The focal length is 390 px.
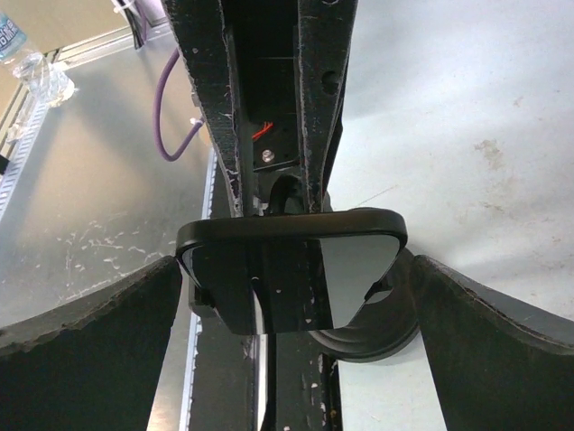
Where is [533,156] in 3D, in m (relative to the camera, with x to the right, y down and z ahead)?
(0.228, -0.054, 0.352)

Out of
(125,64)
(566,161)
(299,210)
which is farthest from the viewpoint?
(125,64)

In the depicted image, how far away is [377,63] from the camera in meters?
0.48

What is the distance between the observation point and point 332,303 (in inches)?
6.15

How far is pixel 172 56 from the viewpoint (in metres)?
0.61

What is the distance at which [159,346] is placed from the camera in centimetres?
12.8

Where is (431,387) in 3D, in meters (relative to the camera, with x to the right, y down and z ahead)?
(0.109, 0.129, 0.288)

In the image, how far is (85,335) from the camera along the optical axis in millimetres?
85

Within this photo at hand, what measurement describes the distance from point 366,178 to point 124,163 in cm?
33.8

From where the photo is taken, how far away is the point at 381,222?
0.11 meters

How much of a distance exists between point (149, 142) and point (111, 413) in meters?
0.49

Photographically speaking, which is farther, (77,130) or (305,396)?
(77,130)

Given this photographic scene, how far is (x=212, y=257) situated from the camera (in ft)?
0.39

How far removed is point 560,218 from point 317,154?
26.7 centimetres

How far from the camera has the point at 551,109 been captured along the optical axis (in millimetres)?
369

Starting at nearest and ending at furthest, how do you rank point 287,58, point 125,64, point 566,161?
point 287,58 → point 566,161 → point 125,64

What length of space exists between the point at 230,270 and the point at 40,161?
2.033 ft

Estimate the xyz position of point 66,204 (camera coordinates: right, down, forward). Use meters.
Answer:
(-0.303, -0.015, 0.537)

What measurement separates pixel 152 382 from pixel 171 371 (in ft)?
0.86

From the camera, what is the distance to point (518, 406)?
0.245ft

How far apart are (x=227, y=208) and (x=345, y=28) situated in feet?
1.02

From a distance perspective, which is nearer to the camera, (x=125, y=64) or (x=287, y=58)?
(x=287, y=58)
